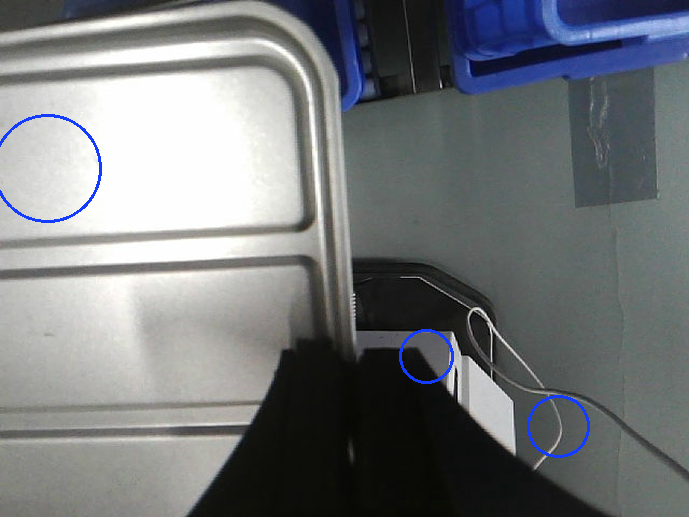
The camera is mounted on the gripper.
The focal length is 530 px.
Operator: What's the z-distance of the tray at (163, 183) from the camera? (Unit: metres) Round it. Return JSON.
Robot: {"value_m": 0.13}
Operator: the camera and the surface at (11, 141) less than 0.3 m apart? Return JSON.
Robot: {"value": true}
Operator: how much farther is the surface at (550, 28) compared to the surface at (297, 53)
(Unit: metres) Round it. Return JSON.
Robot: {"value_m": 0.27}
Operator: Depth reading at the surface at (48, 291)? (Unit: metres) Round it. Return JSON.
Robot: {"value_m": 0.14}
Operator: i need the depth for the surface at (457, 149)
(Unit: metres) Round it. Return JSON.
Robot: {"value_m": 0.94}
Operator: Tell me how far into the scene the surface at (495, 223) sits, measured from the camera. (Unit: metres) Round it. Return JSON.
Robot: {"value_m": 0.94}
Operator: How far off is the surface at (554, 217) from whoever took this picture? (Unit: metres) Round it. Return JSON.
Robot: {"value_m": 0.92}
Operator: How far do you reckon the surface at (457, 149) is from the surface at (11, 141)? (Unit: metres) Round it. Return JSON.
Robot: {"value_m": 0.88}
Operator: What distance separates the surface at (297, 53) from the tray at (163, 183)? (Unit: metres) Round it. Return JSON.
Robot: {"value_m": 0.04}
